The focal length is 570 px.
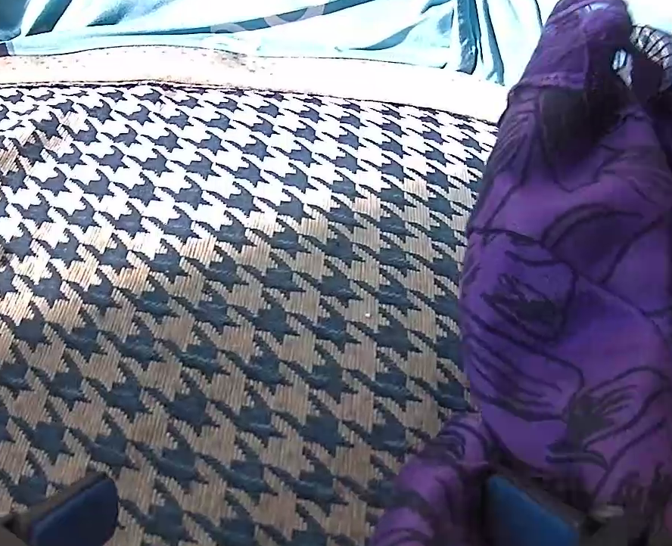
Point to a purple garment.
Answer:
[630, 293]

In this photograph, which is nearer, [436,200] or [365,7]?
[436,200]

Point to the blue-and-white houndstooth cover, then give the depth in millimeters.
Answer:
(107, 278), 229 millimeters

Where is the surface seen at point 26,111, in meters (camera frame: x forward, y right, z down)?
(0.305, -0.190, -0.107)

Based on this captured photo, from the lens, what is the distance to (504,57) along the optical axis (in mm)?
368

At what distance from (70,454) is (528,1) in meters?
0.381

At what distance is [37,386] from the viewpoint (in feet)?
0.625

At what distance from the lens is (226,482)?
0.590 ft

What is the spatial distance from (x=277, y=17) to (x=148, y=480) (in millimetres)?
302

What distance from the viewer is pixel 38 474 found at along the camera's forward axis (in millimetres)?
168

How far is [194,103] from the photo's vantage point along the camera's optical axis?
0.327 m

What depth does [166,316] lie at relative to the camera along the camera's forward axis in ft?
0.724

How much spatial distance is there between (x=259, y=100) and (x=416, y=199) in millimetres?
121

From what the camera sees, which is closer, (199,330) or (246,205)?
(199,330)

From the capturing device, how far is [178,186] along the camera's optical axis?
27.1 centimetres

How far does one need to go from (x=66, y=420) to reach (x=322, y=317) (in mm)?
109

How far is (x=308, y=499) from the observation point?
7.12 inches

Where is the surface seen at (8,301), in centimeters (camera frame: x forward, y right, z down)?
(21.3, -14.0, 0.9)

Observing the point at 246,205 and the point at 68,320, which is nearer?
the point at 68,320
